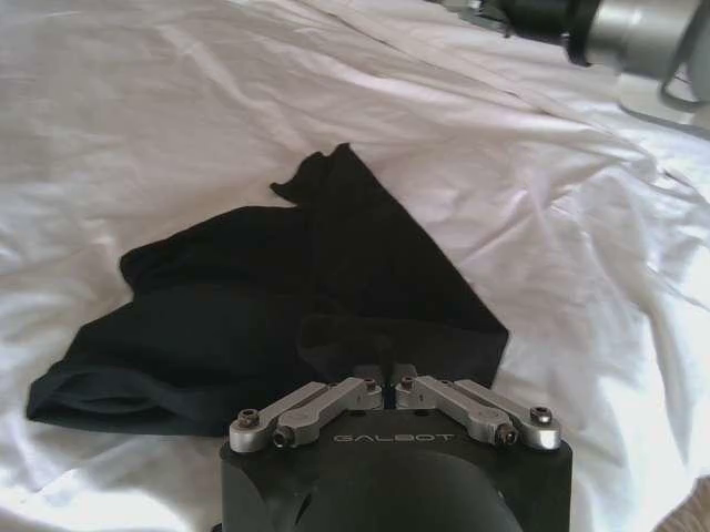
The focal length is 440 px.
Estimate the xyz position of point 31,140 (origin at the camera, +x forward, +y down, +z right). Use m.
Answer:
(0.535, -0.162, -0.400)

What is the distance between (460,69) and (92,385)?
84.0cm

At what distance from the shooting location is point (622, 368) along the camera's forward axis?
40.8cm

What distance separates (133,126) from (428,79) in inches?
20.99

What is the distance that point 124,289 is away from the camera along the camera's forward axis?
1.288 ft

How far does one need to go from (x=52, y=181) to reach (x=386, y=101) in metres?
0.537

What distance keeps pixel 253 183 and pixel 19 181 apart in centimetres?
25.0

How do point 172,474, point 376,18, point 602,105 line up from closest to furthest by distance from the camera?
point 172,474
point 602,105
point 376,18

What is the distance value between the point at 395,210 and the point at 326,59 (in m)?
0.501

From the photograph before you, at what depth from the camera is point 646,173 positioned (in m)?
0.650

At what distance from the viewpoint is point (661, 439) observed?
38.9 centimetres

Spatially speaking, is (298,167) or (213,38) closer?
(298,167)

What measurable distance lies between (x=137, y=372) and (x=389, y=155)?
0.483m

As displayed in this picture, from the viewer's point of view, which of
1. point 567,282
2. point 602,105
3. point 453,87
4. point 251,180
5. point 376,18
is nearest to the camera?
point 567,282

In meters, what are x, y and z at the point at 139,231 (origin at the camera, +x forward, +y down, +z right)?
(0.460, -0.043, -0.229)

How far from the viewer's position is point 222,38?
848 millimetres

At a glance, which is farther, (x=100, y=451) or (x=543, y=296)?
(x=543, y=296)

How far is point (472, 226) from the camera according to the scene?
21.31 inches

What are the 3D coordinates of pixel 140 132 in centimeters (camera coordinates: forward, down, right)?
(58.6, -18.8, -29.1)

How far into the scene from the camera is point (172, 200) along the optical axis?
1.669ft

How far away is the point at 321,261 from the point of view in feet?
1.451

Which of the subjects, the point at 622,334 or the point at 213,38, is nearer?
the point at 622,334

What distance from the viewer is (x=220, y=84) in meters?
0.723
